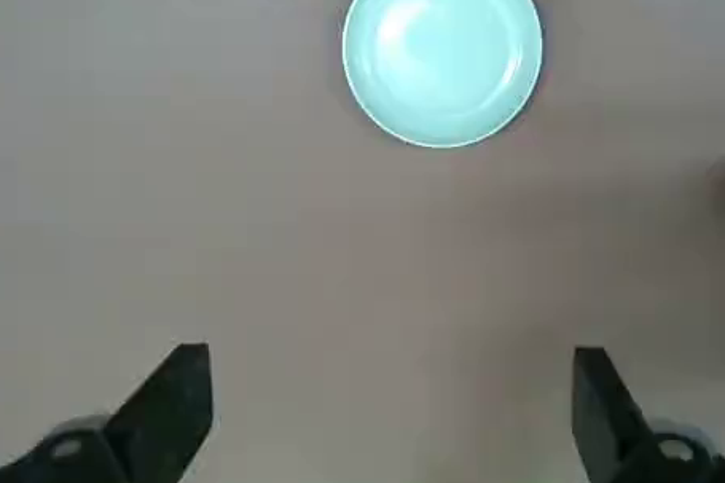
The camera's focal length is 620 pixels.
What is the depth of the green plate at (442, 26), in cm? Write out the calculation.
Physical size ≈ 19.9 cm
Edge pixels: (343, 47), (540, 47)
Size in pixels = 540 - 343 = 197 px
Depth = focal length · physical size / size in pixels = 620 · 19.9 / 197 = 62.6 cm
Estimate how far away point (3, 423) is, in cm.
71.8
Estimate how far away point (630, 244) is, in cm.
67.8
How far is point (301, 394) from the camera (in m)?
0.710
